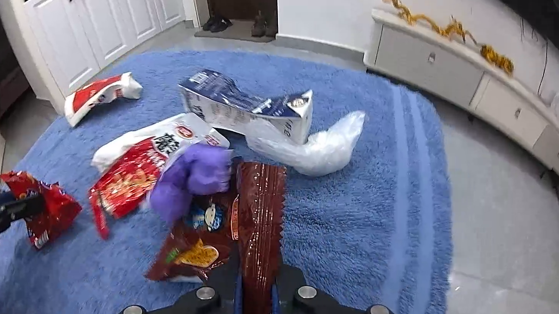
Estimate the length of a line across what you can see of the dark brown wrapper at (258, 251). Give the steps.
Physical size ≈ 1.7 cm
Endpoints: (239, 251), (280, 253)
Size in pixels = sqrt((280 - 239)^2 + (253 - 251)^2) = 41 px
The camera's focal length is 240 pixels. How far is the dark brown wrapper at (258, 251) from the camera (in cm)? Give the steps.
Depth = focal length * physical size / size in pixels = 240 * 1.7 / 41 = 10.0 cm
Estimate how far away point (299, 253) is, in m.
0.156
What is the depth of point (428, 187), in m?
0.174
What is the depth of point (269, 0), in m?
1.519
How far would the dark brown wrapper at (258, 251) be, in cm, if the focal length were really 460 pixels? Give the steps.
Depth = focal length * physical size / size in pixels = 460 * 1.7 / 41 = 19.1 cm
